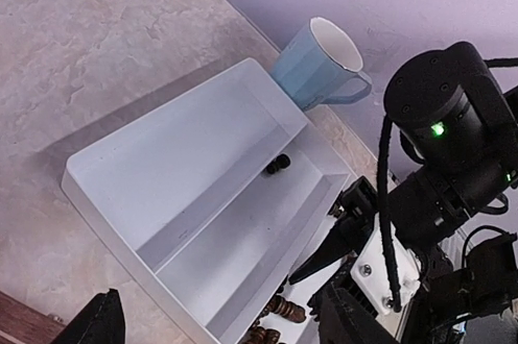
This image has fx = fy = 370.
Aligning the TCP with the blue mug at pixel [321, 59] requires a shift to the right.
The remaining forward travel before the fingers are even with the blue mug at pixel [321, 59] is 31 centimeters.
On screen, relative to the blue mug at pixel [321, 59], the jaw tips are lower.
